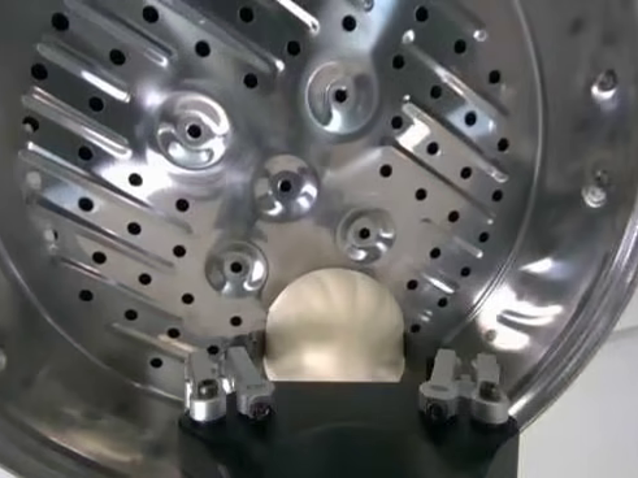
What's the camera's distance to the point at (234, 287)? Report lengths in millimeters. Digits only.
235
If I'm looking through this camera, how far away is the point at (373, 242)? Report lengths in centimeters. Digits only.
23.7
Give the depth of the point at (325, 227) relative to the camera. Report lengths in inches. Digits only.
9.1
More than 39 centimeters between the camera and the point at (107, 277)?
nope
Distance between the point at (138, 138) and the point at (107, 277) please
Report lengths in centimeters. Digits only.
7.5
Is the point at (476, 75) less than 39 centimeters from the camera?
yep
